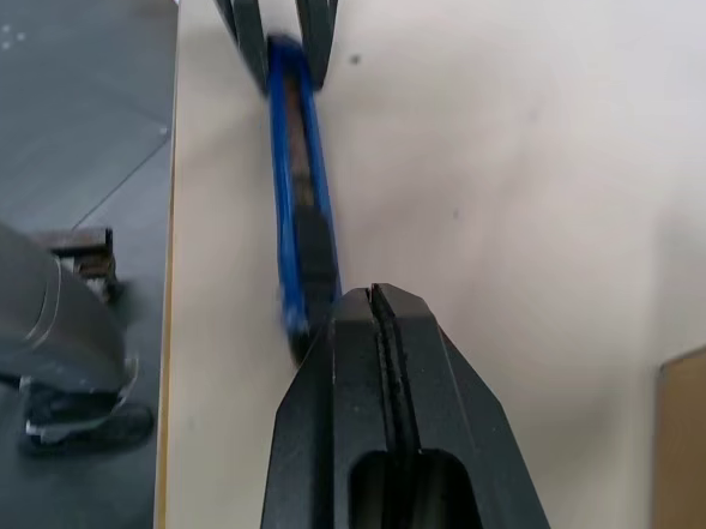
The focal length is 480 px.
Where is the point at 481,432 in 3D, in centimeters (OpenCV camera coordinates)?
(1.6, 2.1, 6.0)

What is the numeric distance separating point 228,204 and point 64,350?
33.5 centimetres

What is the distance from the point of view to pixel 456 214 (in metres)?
0.15

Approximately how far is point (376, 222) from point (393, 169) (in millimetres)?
22

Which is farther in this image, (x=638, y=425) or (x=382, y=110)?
(x=382, y=110)

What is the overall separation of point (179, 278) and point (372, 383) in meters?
0.07

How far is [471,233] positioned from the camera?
145 millimetres

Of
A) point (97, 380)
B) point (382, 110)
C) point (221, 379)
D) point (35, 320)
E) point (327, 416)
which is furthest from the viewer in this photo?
point (97, 380)

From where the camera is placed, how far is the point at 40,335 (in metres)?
0.35

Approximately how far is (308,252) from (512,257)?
0.06 m

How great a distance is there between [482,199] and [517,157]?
25 millimetres

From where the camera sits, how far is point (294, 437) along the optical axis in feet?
0.20

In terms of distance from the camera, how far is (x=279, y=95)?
0.15 meters

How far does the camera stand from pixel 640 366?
0.13 meters

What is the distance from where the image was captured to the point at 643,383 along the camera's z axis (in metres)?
0.13

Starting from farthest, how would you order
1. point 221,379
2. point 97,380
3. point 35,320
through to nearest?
1. point 97,380
2. point 35,320
3. point 221,379

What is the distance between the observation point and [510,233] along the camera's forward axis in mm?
147

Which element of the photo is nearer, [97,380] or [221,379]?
[221,379]

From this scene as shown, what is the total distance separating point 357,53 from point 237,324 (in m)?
0.11

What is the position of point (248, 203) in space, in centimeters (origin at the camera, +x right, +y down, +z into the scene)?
(-3.0, -1.8, 13.6)

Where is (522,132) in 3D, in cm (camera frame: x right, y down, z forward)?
(6.1, -4.7, 16.9)

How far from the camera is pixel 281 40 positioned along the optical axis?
0.16 metres

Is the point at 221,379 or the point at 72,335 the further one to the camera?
the point at 72,335
